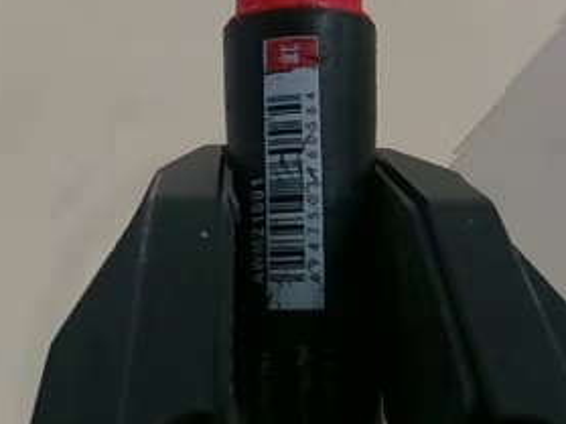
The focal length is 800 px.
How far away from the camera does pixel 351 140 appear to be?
0.088m

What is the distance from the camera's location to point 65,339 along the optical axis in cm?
6.5

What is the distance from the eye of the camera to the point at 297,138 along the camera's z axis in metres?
0.086

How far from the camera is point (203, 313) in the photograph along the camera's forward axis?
65 millimetres

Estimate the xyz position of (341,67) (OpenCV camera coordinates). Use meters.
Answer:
(0.006, -0.016, 0.088)

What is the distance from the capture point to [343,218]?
0.086 metres

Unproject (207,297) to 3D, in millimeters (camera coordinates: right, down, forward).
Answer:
(-6, 7, 66)

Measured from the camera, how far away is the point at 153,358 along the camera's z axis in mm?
63

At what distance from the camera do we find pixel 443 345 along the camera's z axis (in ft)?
0.215

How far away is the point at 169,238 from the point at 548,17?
1.060ft

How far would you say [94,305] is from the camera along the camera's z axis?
67 mm

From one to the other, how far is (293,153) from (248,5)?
0.019 m

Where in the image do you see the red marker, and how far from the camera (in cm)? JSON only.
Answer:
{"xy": [297, 244], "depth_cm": 8.5}
